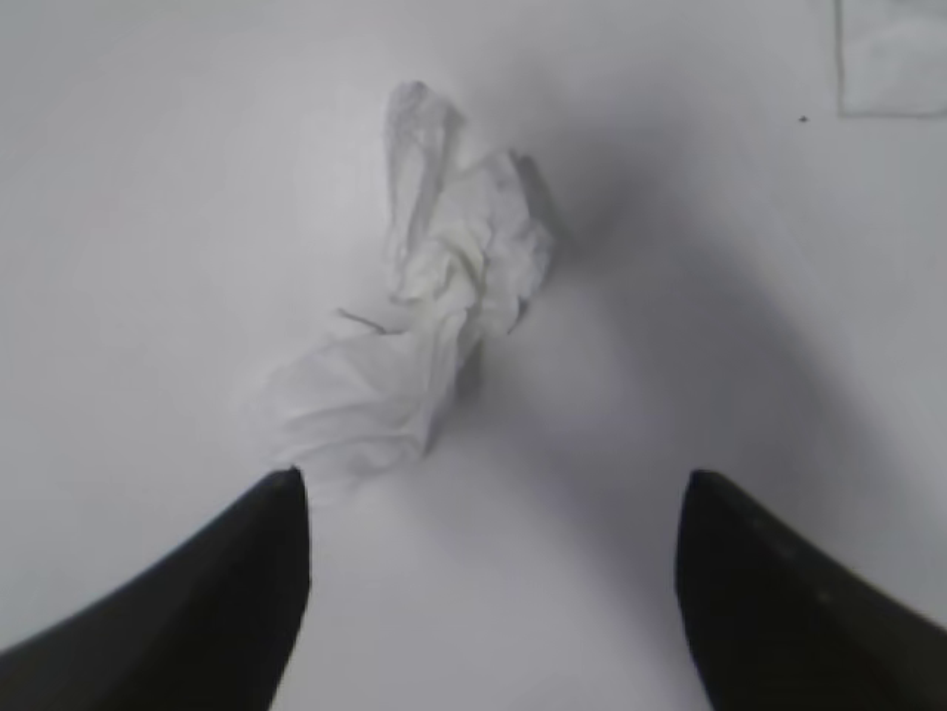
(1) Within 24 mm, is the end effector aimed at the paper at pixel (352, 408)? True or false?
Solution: False.
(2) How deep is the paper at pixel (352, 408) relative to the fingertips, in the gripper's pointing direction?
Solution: About 8.2 cm.
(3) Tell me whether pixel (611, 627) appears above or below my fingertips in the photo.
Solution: Below.
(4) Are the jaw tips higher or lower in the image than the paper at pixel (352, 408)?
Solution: Lower.
